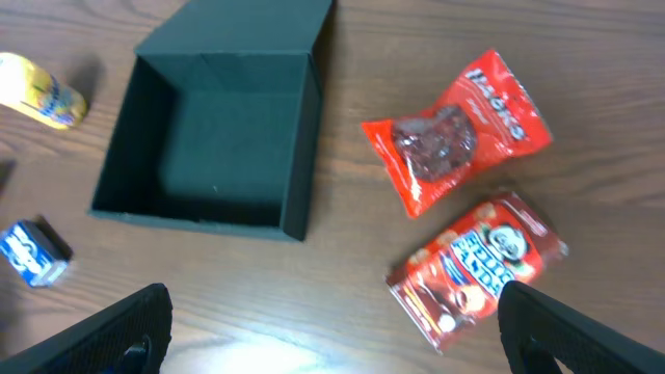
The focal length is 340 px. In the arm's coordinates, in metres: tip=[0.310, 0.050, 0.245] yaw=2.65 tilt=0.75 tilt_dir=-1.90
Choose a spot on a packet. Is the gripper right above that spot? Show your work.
Packet: at (481, 128)
Going straight down, the gripper lands at: (369, 298)
Offset right in the picture ≈ 0.118 m
Offset up in the picture ≈ 0.163 m
Picture right, in the arm's axes = (cos(yaw), sin(yaw)) = (cos(2.65), sin(2.65)) = (-0.882, 0.472)
Picture up, in the arm's axes = (-sin(yaw), cos(yaw)) = (-0.472, -0.882)
Move = offset right * picture right + offset up * picture up = 0.118 * (-0.882, 0.472) + 0.163 * (-0.472, -0.882) = (-0.181, -0.088) m
New position = tip + move = (0.310, 0.050) + (-0.181, -0.088) = (0.129, -0.038) m
Distance to move = sqrt((-0.181)^2 + (-0.088)^2) = 0.201 m
Lined up (within 0.02 m)? 0.201 >= 0.02, so no
